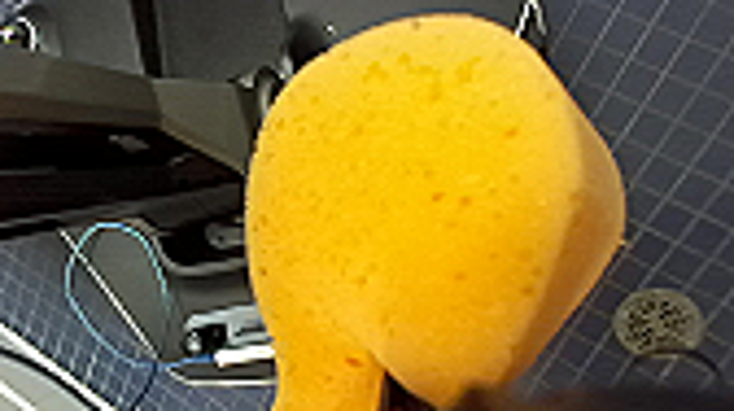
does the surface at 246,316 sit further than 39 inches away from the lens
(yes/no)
no

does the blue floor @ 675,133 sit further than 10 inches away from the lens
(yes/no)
yes

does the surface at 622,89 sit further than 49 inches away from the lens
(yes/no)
no

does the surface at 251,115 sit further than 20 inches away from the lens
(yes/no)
no

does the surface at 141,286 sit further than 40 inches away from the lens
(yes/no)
no

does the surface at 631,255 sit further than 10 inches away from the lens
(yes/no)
yes

